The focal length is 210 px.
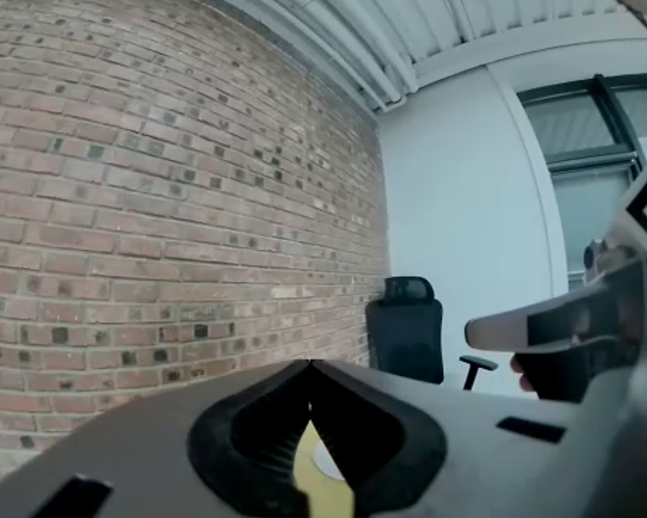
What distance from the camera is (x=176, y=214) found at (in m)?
0.517

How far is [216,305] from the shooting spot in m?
0.594

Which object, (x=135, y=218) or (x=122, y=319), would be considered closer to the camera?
(x=122, y=319)

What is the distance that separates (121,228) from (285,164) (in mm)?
666

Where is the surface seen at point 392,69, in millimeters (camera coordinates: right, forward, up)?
(582, 1318, 1511)

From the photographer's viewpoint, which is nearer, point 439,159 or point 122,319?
point 122,319

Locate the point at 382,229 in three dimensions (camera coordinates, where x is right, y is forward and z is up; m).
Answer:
(0.431, 1.511, 0.214)

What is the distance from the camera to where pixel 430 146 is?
1424 mm

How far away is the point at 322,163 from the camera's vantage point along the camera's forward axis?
3.434ft

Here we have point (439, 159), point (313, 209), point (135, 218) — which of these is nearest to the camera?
point (135, 218)

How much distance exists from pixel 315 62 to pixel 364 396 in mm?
1745

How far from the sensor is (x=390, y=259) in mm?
1583

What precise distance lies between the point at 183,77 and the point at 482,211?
1704mm

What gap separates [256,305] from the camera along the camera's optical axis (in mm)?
702

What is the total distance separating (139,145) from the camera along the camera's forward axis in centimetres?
42.9

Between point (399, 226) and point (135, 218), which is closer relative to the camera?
point (135, 218)

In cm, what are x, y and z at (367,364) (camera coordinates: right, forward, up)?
(27.5, 122.4, -64.9)

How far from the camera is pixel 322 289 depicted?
970mm

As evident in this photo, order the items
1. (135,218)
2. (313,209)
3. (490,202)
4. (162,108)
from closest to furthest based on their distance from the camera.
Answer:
(135,218) → (162,108) → (313,209) → (490,202)

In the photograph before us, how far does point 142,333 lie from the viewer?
0.422 meters

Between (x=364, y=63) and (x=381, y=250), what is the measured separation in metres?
1.280

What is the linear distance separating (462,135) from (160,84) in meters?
1.777

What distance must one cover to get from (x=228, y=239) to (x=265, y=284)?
21.2 centimetres
